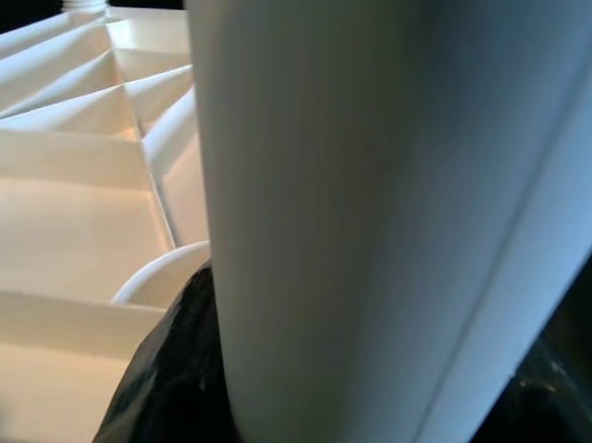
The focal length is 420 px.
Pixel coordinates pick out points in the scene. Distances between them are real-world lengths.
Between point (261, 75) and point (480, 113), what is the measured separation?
0.023 m

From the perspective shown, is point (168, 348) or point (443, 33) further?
point (168, 348)

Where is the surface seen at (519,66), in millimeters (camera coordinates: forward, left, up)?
(39, -21, 15)

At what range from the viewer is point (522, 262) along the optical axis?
51 mm

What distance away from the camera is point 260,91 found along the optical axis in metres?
0.045

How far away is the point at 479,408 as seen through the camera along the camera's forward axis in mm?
56

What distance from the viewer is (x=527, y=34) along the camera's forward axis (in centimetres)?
3.8

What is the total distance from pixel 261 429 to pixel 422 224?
0.120 feet

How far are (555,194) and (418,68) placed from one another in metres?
0.022

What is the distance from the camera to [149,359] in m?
0.060

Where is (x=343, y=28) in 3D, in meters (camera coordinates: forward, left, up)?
(0.039, -0.004, 0.018)

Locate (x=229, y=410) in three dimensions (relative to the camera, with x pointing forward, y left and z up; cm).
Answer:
(6.3, 1.0, -2.8)

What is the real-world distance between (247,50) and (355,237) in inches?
0.94

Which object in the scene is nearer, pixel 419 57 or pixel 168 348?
pixel 419 57

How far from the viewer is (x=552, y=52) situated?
0.128 ft

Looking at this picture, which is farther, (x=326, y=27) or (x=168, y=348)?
(x=168, y=348)

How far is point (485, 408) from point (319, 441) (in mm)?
23

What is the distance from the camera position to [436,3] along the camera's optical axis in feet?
0.121

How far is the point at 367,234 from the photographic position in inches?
1.92

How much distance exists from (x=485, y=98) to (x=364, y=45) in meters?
0.013

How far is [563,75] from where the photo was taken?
40mm
